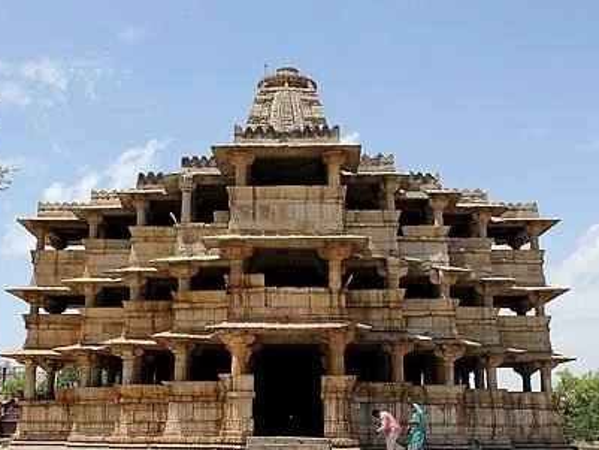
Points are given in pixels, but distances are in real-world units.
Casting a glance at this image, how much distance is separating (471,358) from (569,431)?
49.2 ft

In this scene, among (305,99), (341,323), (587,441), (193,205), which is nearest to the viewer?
(341,323)

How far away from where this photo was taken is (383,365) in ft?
97.1

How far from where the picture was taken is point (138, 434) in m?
25.5

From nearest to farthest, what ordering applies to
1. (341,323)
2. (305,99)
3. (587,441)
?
1. (341,323)
2. (305,99)
3. (587,441)

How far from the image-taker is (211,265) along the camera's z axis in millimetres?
26255

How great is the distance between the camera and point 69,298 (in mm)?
31828

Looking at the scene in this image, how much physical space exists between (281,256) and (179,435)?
6517 millimetres

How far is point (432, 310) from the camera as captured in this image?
2783 cm

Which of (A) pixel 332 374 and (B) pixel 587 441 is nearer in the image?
(A) pixel 332 374

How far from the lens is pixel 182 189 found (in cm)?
2905

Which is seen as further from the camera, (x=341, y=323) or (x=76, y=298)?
(x=76, y=298)

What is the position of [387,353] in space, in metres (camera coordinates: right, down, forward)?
(2.93, 4.27, 26.68)

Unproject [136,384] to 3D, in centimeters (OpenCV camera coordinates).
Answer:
(-535, 525, 2623)

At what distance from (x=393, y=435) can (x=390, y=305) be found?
6.21m

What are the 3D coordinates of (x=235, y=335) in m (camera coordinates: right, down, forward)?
(-1.85, 3.19, 23.11)

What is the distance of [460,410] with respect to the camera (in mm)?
25692

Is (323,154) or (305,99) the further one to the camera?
(305,99)

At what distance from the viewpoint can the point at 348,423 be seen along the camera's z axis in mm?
22909

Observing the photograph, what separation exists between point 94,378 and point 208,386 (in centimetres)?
612

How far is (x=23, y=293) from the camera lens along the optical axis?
30315 millimetres

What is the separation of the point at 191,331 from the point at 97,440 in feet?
16.0

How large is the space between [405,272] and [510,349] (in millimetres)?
5817
